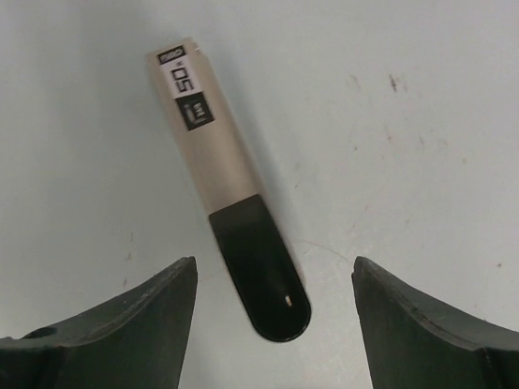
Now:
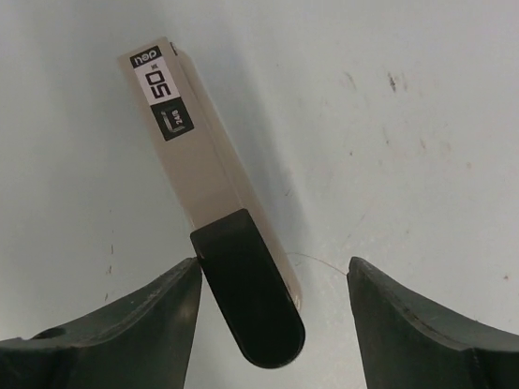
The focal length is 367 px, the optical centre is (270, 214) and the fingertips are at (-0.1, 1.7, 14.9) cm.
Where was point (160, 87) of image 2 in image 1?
[184, 82]
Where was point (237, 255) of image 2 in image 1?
[251, 236]
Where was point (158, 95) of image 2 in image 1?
[182, 89]
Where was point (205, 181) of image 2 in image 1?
[223, 168]
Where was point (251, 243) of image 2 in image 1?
[264, 227]
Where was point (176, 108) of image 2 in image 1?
[199, 101]
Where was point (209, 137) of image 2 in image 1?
[228, 128]
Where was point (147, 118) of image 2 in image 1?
[171, 110]
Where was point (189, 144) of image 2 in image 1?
[210, 134]
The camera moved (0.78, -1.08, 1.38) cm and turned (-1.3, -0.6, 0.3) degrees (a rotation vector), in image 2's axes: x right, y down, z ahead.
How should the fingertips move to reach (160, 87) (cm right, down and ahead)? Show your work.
Same point in image 1: (184, 82)
Lens distortion: small
Corrected for the turn = (184, 82) rotated by (1.3, 0.6, -0.3) degrees = (187, 73)
Parallax in x = 187 - 160 = 27 px
Pixels from centre = 187 - 270 = -83 px
Depth = (focal length × move right - pixels from centre × move ahead) / parallax = (367 × 0.78 - (-83) × 1.38) / 27 = (286.26 - (-114.54)) / 27 = 400.8 / 27 = 14.8 cm
Right of the camera = (x - centre x) × depth / focal length = (160 - 270) × 14.8 / 367 = -4.4 cm
Down from the camera = (y - centre y) × depth / focal length = (87 - 214) × 14.8 / 367 = -5.1 cm
From the fingertips = (right, down, depth) - fingertips = (-4.4, -5.1, 14.8) - (-0.1, 1.7, 14.9) = (-4.3, -6.8, -0.1) cm
Is that point where the fingertips would close? no
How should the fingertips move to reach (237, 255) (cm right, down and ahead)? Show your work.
Same point in image 1: (251, 236)
Lens distortion: small
Corrected for the turn = (251, 236) rotated by (1.3, 0.6, -0.3) degrees = (255, 228)
Parallax in y = 228 - 255 = -27 px
Pixels from centre = 228 - 214 = 14 px
Depth = (focal length × move down - pixels from centre × move ahead) / parallax = (367 × (-1.08) - 14 × 1.38) / (-27) = (-396.36 - 19.32) / (-27) = -415.68 / (-27) = 15.4 cm
Right of the camera = (x - centre x) × depth / focal length = (237 - 270) × 15.4 / 367 = -1.4 cm
Down from the camera = (y - centre y) × depth / focal length = (255 - 214) × 15.4 / 367 = 1.7 cm
From the fingertips = (right, down, depth) - fingertips = (-1.4, 1.7, 15.4) - (-0.1, 1.7, 14.9) = (-1.3, 0.0, 0.5) cm
Is that point where the fingertips would close? yes
